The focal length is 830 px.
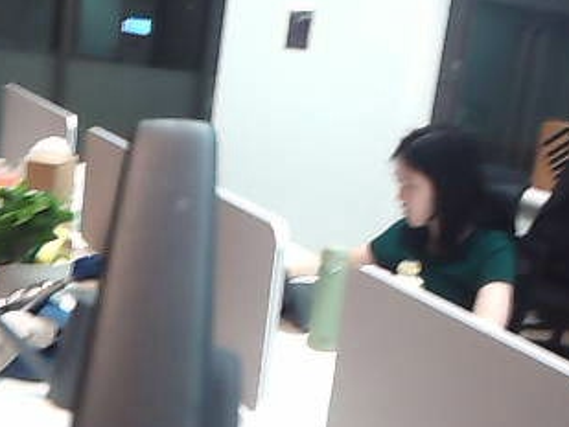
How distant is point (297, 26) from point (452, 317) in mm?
3443

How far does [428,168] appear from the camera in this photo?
1993 millimetres

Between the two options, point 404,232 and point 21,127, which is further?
point 21,127

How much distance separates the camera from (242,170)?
4.350m

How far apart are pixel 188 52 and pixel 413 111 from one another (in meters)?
1.796

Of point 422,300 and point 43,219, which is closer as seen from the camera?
point 422,300

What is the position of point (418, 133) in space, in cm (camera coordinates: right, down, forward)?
(32.7, -19.6, 205.1)

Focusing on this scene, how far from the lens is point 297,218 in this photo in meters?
4.269

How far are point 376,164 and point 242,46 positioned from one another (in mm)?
934

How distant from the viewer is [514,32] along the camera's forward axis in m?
5.740

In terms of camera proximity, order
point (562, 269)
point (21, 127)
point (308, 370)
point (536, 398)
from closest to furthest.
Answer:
point (536, 398), point (308, 370), point (21, 127), point (562, 269)

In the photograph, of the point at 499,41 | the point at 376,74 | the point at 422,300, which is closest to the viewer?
the point at 422,300

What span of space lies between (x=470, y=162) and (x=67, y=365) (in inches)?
42.74

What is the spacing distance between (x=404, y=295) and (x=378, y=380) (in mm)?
120

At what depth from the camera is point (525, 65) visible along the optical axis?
5.801 metres

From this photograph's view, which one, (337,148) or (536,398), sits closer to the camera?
(536,398)

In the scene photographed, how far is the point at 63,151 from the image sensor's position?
2373mm

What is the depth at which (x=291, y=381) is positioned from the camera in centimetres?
160.4

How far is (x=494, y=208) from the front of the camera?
2.044 metres

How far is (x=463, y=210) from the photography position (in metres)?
2.013

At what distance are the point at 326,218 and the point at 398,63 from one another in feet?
2.749

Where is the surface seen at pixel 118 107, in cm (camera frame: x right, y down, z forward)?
(-102.3, -65.4, 511.5)

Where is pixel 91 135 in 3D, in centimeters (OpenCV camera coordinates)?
(-51.7, -20.9, 221.7)
